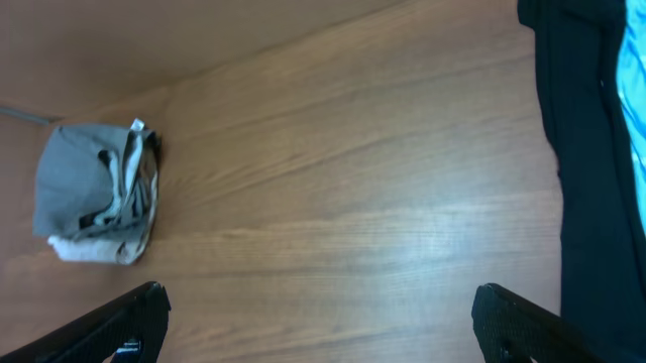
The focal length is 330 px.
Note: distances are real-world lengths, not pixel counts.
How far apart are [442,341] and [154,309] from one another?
1.387 feet

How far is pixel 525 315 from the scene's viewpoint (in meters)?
0.072

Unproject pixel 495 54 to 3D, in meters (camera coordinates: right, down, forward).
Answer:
(0.266, -0.191, 0.495)

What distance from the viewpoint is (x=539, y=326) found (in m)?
0.068

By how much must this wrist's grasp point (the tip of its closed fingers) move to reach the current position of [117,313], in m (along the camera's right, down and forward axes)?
(-0.045, -0.005, -0.022)

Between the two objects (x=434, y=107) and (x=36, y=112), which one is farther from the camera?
(x=36, y=112)

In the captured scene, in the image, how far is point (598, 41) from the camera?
0.414 meters

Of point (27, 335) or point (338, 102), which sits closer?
point (338, 102)

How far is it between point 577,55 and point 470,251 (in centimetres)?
29.2

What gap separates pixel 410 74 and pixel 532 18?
0.188m

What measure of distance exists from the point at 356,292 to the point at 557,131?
0.344m

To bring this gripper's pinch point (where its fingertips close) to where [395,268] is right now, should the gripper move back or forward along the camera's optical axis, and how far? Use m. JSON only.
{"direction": "forward", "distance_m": 0.371}

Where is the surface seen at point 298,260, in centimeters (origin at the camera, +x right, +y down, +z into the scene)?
(-3.5, 12.9, 52.6)

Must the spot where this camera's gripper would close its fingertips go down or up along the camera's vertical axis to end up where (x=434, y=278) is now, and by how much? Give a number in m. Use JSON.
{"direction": "down", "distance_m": 0.099}

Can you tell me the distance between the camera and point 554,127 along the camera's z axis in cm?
42.4

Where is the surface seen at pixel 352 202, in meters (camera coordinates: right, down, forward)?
(0.052, 0.035, 0.519)

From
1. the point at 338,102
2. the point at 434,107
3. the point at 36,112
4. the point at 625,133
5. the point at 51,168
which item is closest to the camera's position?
the point at 625,133

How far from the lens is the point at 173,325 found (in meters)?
0.585

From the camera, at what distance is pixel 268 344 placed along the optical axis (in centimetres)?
50.6

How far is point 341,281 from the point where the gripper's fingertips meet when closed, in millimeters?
414

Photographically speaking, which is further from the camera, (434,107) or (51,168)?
(51,168)

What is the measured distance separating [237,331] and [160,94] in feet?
1.879

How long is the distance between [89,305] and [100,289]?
1.55 inches

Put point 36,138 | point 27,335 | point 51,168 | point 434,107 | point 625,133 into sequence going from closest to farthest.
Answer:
point 625,133 → point 434,107 → point 51,168 → point 27,335 → point 36,138

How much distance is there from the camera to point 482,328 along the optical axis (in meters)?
0.090

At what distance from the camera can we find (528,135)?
446 millimetres

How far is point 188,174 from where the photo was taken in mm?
672
